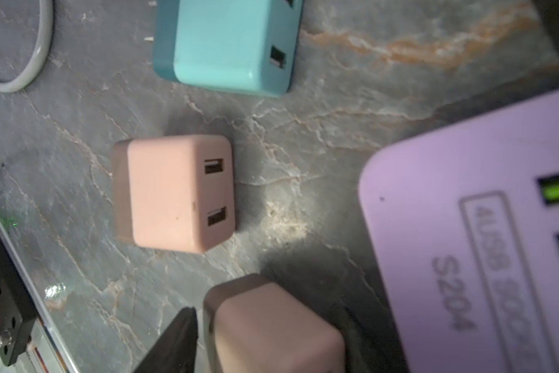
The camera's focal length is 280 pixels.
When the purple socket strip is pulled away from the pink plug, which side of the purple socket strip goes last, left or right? left
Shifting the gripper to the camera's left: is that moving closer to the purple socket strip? no
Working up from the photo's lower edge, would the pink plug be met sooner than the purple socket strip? yes
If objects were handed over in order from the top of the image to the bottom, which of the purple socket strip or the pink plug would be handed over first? the purple socket strip
